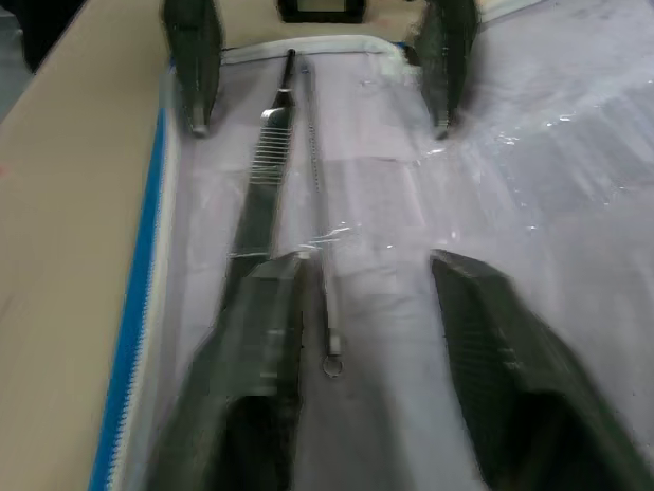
Q: I'd like the distance from the camera to the surface at (123, 408).
A) 8.5 cm B) 39.2 cm C) 14.1 cm D) 23.6 cm
A: A)
Q: checking depth order, the surface at (381, 11) or the surface at (275, 176) nearer the camera?
A) the surface at (275, 176) B) the surface at (381, 11)
A: A)
Q: What's the front-to-back distance from the surface at (530, 328) to the surface at (546, 39), relative to the camera?
A) 7.5 cm B) 15.6 cm
A: A)
Q: quick q: the surface at (575, 289) under 21 cm from the cam?
A) No B) Yes
A: B)
Q: What's the as-the-crow-flies distance from the surface at (123, 408) to the surface at (530, 328)?
A) 5.1 cm B) 7.9 cm
A: B)
